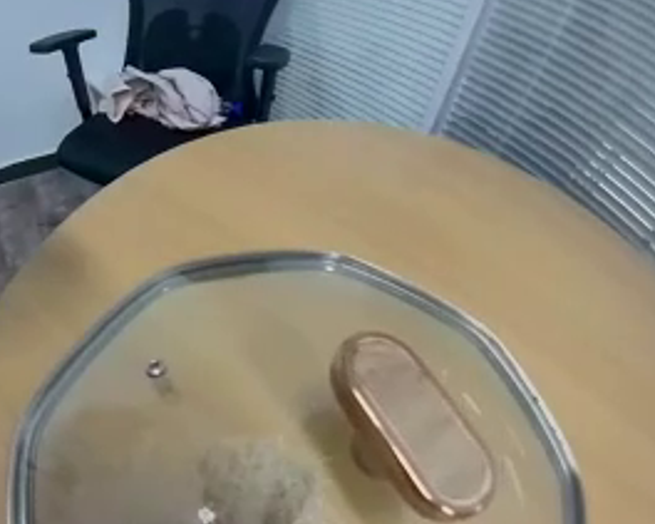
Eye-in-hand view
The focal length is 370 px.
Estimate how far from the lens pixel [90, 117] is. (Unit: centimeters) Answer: 106.9 centimetres from the camera.
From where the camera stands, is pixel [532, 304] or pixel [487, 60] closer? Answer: pixel [532, 304]
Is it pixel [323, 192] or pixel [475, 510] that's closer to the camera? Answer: That would be pixel [475, 510].
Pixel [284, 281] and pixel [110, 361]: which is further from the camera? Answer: That's pixel [284, 281].
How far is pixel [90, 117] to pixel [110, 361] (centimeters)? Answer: They're about 122.2 centimetres apart.
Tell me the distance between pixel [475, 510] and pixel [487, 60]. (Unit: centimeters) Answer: ~98.0 centimetres
